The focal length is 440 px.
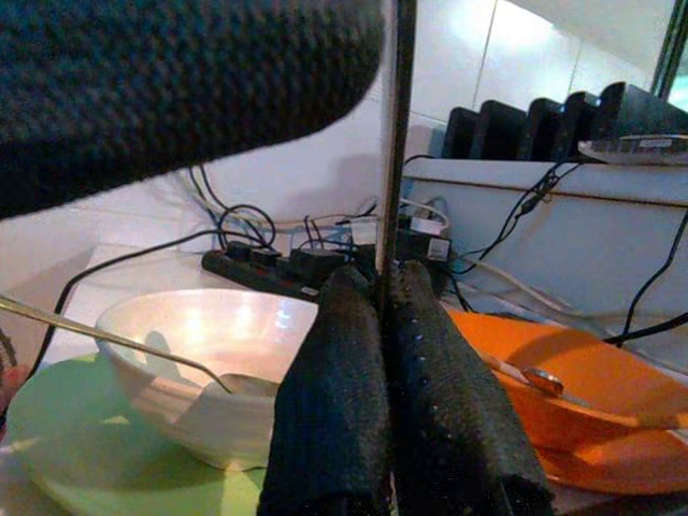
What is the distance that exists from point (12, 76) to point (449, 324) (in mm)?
64

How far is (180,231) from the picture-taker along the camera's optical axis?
753 millimetres

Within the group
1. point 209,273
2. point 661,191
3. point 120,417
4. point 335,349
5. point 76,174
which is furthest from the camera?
point 209,273

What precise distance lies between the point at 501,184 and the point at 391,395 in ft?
2.080

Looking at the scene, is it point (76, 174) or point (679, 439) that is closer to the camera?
point (76, 174)

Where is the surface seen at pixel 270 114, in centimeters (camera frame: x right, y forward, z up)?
(-0.8, 4.4, 1.4)

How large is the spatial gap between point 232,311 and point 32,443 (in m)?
0.132

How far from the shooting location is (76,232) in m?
0.690

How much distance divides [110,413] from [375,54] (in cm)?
25.8

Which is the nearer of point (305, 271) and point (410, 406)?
point (410, 406)

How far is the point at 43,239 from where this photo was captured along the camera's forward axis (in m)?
0.673

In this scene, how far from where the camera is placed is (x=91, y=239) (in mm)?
700

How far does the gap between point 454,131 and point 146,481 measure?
2.563ft

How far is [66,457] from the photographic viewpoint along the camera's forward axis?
0.663 feet

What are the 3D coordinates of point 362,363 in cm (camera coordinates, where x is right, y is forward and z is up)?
(0.3, 6.1, -1.6)

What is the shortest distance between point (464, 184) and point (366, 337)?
71.4 centimetres

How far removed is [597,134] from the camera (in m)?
0.579

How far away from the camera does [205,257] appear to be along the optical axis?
665 millimetres

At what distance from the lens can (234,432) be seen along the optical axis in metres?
0.178

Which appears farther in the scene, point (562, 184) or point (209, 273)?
point (209, 273)

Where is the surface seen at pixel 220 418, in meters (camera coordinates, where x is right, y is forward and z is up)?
(-0.050, 0.174, -0.067)

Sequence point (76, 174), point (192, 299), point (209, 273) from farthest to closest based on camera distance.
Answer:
point (209, 273)
point (192, 299)
point (76, 174)

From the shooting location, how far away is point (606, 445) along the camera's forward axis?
0.952 feet
